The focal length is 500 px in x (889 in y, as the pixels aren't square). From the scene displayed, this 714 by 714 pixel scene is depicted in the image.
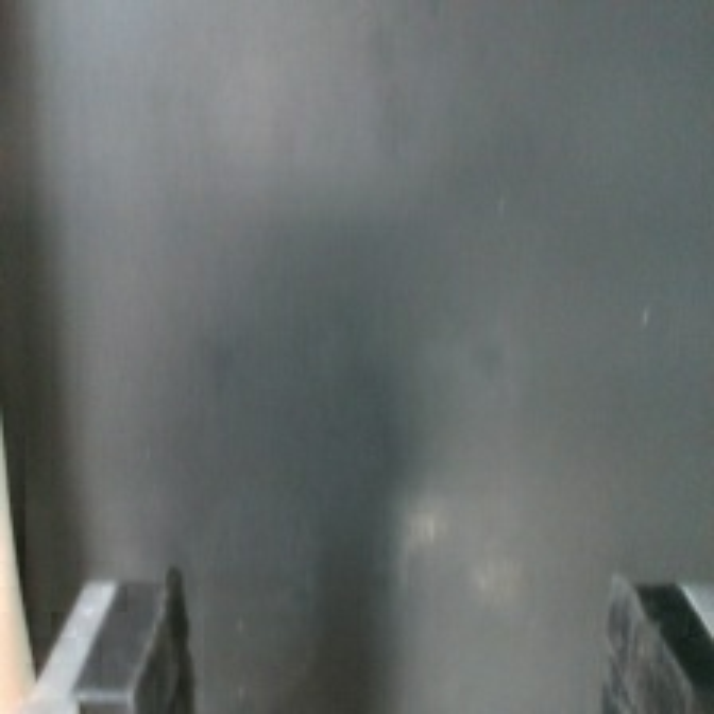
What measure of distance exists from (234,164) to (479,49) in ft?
0.188

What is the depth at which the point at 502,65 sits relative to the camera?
0.115 meters

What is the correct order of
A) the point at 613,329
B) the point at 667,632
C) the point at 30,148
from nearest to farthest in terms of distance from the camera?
the point at 667,632 → the point at 30,148 → the point at 613,329

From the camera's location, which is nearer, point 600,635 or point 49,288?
point 49,288

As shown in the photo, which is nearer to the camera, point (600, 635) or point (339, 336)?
point (339, 336)

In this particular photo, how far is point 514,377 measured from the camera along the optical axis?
130 mm

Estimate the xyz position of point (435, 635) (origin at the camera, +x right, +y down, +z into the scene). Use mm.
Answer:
(21, 45, 142)

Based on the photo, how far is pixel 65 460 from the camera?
0.402 feet

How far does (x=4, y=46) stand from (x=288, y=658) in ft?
0.346

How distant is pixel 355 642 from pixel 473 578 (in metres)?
0.034

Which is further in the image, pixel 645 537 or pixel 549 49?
pixel 645 537

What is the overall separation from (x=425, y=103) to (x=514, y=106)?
2.1 cm

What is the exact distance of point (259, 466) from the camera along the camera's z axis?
0.419 ft

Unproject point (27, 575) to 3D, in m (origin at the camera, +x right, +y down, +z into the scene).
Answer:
(-0.085, 0.032, 0.127)

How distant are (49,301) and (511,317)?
110 millimetres

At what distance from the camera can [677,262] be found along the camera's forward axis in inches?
5.06

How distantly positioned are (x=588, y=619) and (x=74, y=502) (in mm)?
140

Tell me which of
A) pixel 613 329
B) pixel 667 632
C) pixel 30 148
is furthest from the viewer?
pixel 613 329

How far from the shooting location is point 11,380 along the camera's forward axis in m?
0.118

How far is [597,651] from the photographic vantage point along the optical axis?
149 millimetres

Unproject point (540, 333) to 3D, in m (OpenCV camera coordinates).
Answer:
(0.045, -0.003, 0.129)

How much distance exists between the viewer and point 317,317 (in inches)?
4.80

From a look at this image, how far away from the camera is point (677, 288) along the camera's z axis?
0.130 metres
